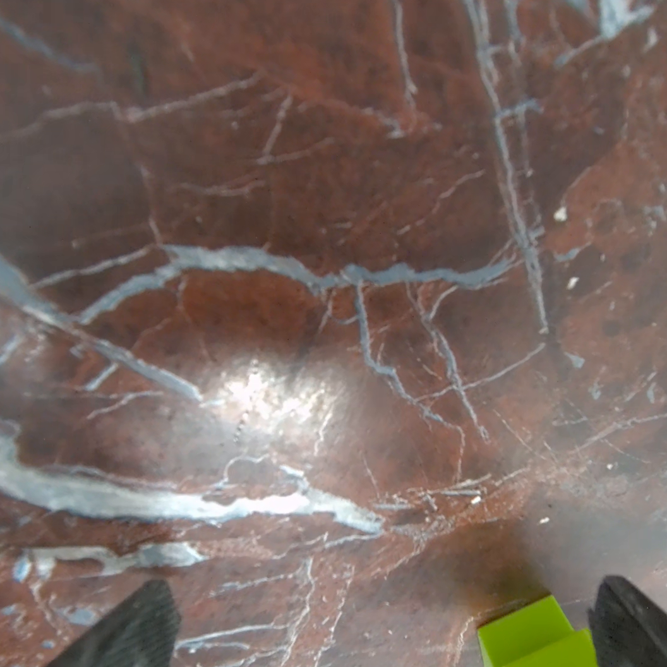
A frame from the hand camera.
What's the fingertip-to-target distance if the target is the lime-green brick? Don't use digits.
Nine centimetres.
